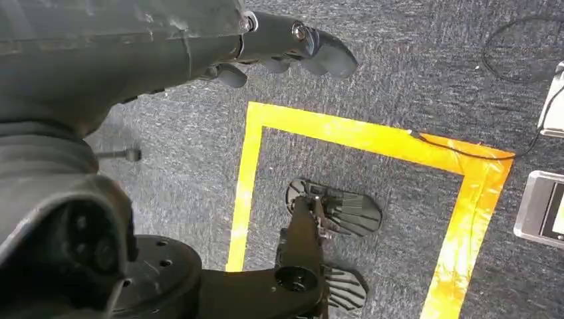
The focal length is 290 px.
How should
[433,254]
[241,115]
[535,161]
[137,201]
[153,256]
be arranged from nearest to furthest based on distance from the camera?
1. [153,256]
2. [535,161]
3. [433,254]
4. [241,115]
5. [137,201]

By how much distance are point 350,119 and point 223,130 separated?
401 millimetres

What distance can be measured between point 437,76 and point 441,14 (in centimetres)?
11.1

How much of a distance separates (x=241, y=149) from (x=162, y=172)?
0.418 meters

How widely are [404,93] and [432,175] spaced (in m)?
0.169

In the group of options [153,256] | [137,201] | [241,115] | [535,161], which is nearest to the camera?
[153,256]

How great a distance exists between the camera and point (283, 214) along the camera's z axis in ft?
2.542

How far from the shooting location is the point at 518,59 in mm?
469

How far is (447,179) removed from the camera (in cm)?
54.0

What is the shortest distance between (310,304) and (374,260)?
41.3 cm

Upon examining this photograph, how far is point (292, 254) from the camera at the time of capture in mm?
366

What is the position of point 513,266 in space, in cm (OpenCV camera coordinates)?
(40.2, 18.2, 49.5)

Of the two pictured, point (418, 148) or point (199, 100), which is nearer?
point (418, 148)

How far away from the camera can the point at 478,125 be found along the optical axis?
0.506m

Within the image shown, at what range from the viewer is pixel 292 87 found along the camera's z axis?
2.352 ft

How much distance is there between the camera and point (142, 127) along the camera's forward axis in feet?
3.716

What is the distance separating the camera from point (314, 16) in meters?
0.665

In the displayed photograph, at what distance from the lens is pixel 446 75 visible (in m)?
0.526

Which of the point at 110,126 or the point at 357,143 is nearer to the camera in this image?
the point at 357,143

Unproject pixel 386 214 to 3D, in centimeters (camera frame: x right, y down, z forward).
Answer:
(22.5, 11.3, 61.2)

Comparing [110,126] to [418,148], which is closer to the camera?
[418,148]

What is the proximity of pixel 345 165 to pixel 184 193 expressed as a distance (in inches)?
24.21

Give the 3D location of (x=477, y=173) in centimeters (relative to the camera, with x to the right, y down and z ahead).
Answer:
(35.2, 2.3, 51.2)
